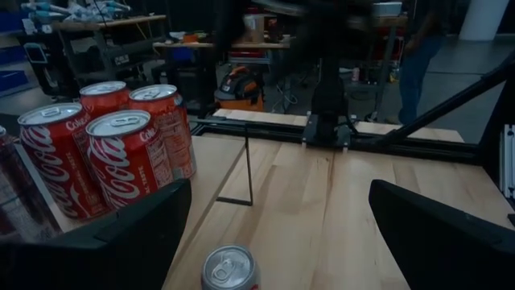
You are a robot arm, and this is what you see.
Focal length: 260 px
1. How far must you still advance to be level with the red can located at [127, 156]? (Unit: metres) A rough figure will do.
0.11 metres.
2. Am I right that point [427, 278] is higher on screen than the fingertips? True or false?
False.
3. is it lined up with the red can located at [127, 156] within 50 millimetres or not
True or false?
False.
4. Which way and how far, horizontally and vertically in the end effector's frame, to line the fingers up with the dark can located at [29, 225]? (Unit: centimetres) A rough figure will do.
Left 22 centimetres; down 9 centimetres.
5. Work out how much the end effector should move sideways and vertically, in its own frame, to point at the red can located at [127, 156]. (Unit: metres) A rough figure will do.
Left 0.12 metres; down 0.03 metres.
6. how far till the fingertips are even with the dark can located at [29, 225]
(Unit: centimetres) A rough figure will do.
10 centimetres.
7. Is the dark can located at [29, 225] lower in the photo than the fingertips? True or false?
True.
